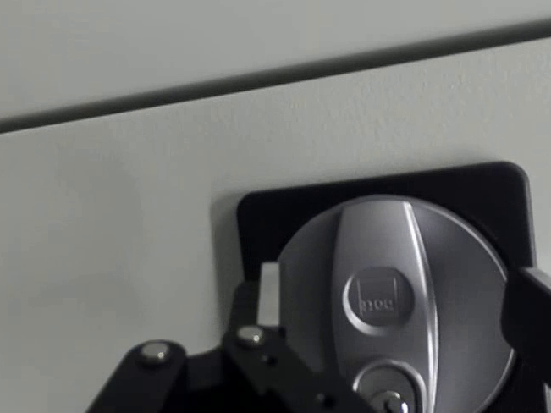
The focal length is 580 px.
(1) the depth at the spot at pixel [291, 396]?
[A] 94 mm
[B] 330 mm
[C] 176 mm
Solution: A
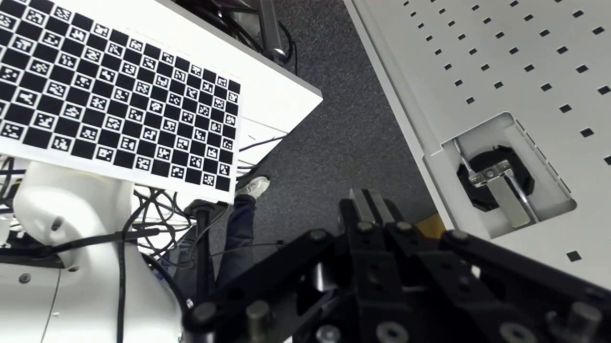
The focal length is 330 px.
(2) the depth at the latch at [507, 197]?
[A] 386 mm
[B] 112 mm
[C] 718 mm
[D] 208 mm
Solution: A
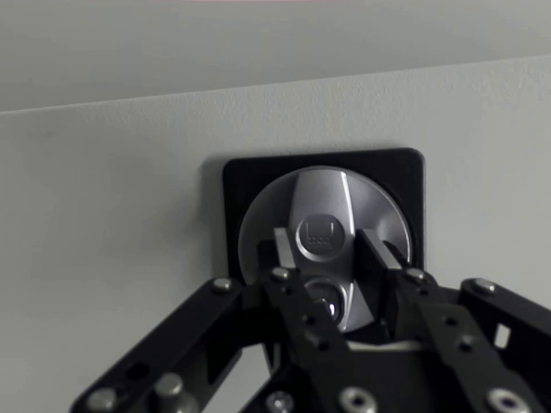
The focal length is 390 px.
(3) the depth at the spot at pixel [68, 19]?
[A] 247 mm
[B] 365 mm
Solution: B
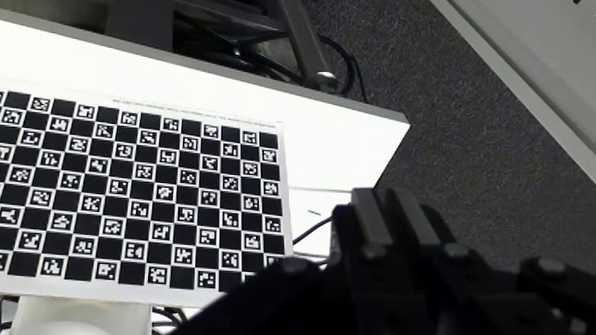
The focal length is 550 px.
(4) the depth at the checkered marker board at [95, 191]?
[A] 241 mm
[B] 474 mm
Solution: B
